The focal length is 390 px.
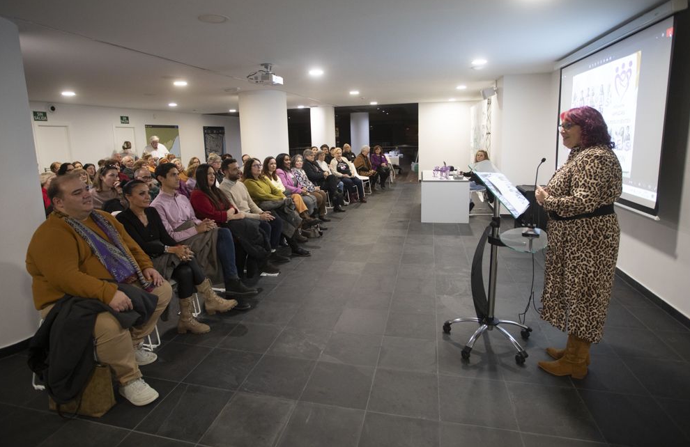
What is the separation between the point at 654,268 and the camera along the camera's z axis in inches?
137

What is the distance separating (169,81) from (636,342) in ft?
23.8

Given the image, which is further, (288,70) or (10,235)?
(288,70)

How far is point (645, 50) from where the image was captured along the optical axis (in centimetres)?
336

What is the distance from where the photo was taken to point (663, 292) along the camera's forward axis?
3339 millimetres

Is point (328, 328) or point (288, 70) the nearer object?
point (328, 328)

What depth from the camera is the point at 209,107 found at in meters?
12.1

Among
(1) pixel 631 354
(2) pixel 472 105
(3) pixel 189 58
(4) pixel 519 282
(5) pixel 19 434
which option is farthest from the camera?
(2) pixel 472 105

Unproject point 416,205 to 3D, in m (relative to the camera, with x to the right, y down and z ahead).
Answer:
(1.55, -0.40, 8.54)

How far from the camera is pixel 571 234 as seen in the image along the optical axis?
7.60 ft

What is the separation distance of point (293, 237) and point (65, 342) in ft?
11.1

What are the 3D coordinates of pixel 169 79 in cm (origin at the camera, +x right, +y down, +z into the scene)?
(-293, -241, 655)

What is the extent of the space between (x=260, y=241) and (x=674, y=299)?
12.2ft

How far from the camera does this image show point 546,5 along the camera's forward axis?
10.7 ft

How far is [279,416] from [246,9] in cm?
299

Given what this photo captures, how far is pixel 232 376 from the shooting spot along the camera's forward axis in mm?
2528

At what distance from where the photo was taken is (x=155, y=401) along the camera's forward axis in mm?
2294

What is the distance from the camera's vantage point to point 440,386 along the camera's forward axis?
237cm

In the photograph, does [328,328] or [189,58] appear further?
[189,58]

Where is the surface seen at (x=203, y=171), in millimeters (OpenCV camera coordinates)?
(-1356, -499, 3778)

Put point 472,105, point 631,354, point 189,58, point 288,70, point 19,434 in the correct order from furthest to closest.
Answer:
point 472,105, point 288,70, point 189,58, point 631,354, point 19,434

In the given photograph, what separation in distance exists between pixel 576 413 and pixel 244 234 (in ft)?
10.1

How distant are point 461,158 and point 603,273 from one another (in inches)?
439
